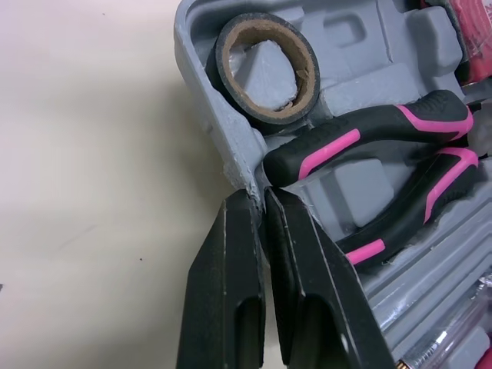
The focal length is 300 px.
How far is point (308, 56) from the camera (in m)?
0.113
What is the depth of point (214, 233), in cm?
7.0
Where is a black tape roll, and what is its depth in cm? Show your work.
Position in the image: (250, 28)
Edge pixels: (224, 27), (308, 111)
Size in pixels = √((308 - 224)² + (111 - 27)²) = 119 px
True size ≈ 4.1 cm
Depth = focal length · true size / size in pixels = 300 · 4.1 / 119 = 10.3 cm
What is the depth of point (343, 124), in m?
0.107
